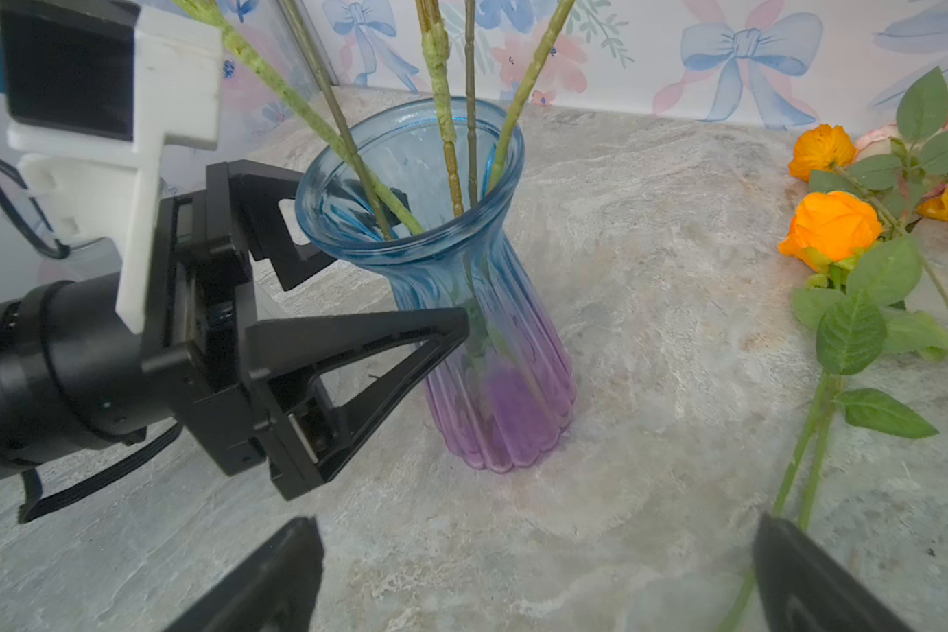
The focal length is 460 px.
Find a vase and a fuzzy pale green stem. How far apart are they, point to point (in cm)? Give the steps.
Vase: pixel (501, 392), depth ≈ 26.8 cm
Fuzzy pale green stem: pixel (826, 390), depth ≈ 32.3 cm
Gap in the image plane ≈ 22.5 cm
Depth gap = 32.3 - 26.8 = 5.5 cm
Straight-line distance = √(gap in the image plane² + depth gap²) = √(22.5² + 5.5²) = 23.2 cm
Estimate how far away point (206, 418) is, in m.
0.154
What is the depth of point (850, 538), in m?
0.276
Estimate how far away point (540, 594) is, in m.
0.283
